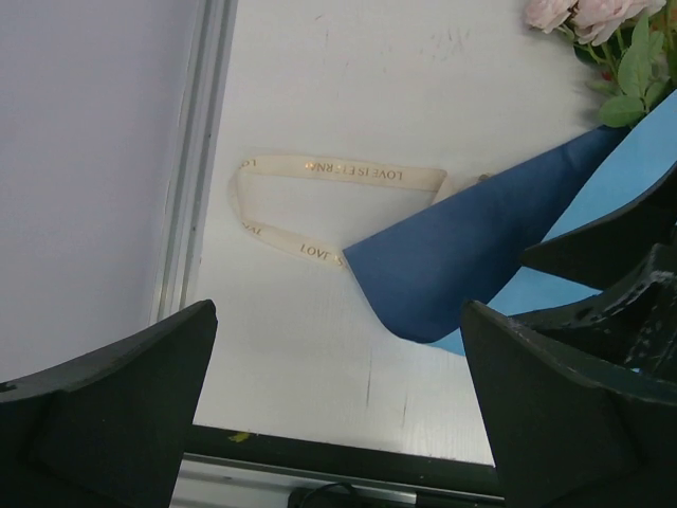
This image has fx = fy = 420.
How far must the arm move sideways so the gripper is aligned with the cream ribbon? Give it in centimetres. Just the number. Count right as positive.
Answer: -4.5
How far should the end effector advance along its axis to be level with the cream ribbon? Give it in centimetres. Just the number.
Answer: 31.4
